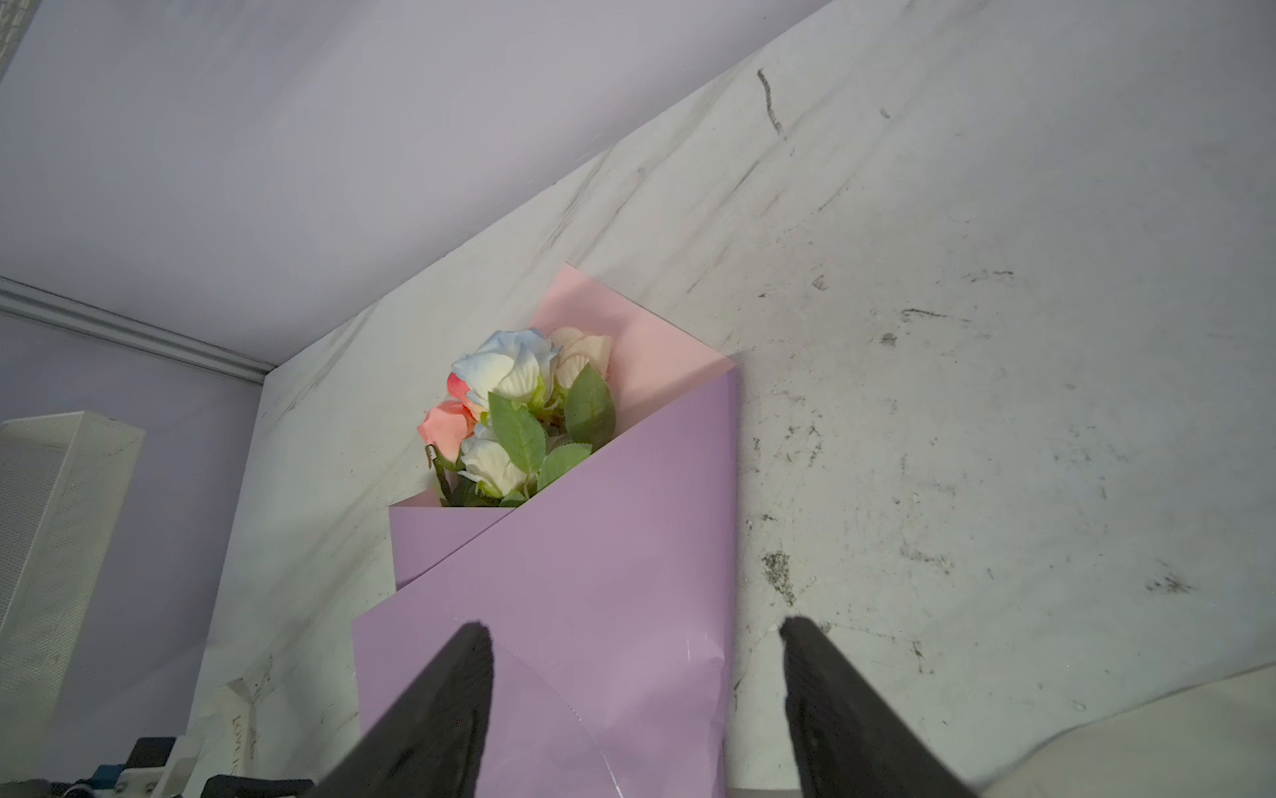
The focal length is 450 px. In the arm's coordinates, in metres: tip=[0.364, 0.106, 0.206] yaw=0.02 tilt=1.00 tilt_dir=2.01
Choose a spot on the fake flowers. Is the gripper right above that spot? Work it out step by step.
Fake flowers: at (514, 414)
Spot straight below the gripper: (812, 610)
Offset right in the image ≈ -0.154 m
Offset up in the image ≈ 0.111 m
Image right, in the arm's axes = (cos(yaw), sin(yaw)) = (cos(0.02), sin(0.02)) = (1.000, 0.020)
Image up, in the arm's axes = (-sin(yaw), cos(yaw)) = (-0.020, 1.000)
Move = offset right * image right + offset up * image up = -0.154 * (1.000, 0.020) + 0.111 * (-0.020, 1.000) = (-0.156, 0.108) m
New position = tip + move = (0.364, 0.106) + (-0.156, 0.108) = (0.208, 0.214) m
Length of the move = sqrt((-0.156)^2 + 0.108^2) = 0.190 m
Lined up (within 0.02 m)? 0.190 >= 0.02, so no
